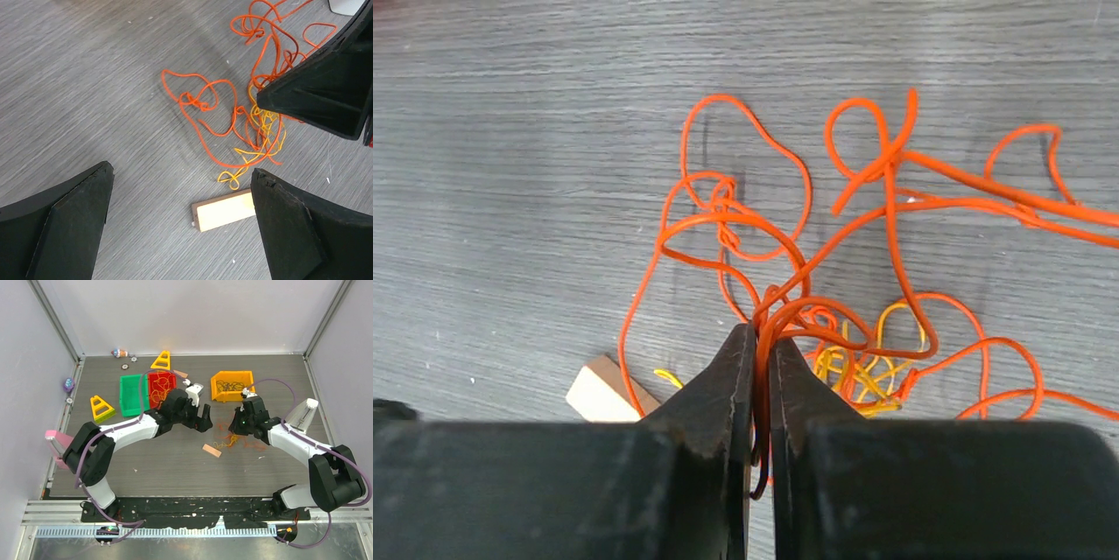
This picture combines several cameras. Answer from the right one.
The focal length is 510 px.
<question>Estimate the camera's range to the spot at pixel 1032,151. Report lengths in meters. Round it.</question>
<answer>0.16m</answer>
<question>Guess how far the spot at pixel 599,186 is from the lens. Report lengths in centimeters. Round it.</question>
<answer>23cm</answer>
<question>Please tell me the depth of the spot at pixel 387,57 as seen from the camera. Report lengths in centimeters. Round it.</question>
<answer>26cm</answer>
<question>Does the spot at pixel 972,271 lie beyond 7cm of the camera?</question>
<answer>yes</answer>
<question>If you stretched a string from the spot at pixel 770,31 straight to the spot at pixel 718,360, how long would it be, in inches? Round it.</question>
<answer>5in</answer>
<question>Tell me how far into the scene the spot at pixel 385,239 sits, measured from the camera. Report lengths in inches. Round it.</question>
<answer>11in</answer>
